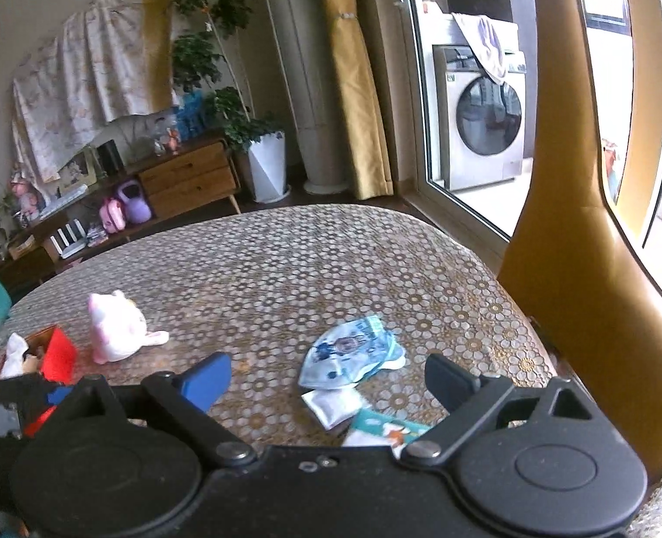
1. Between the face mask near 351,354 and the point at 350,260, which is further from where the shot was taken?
the point at 350,260
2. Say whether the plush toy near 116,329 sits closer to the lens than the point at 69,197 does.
yes
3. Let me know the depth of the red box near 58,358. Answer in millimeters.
367 millimeters
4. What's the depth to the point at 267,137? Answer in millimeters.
1616 millimeters
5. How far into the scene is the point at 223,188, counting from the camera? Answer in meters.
1.700 meters
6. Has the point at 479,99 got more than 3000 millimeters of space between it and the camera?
no
